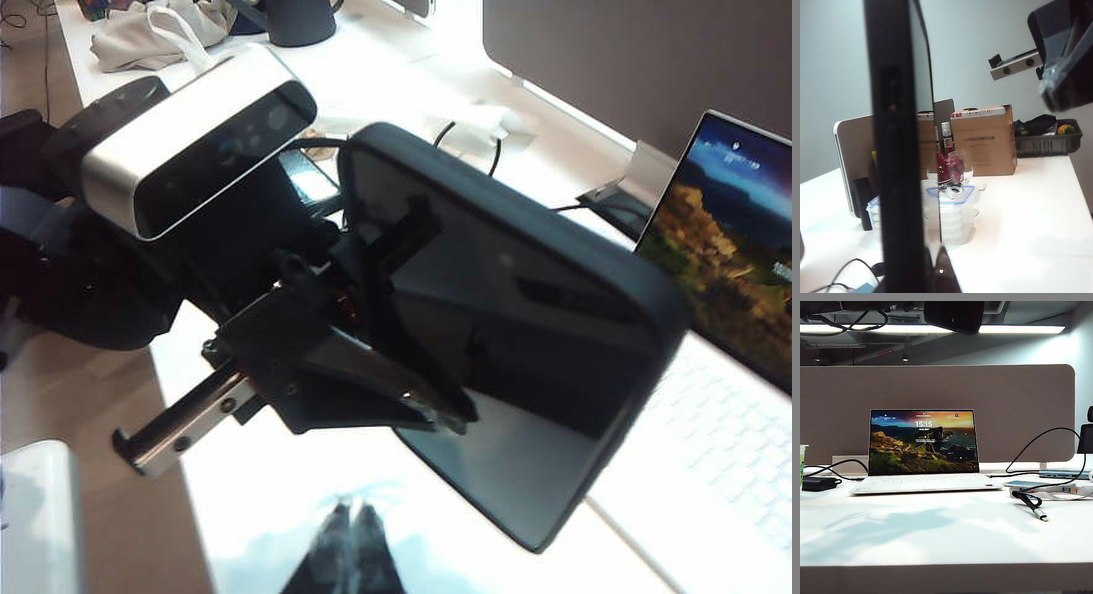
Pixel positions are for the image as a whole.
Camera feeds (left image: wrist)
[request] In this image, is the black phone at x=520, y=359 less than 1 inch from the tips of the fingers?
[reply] No.
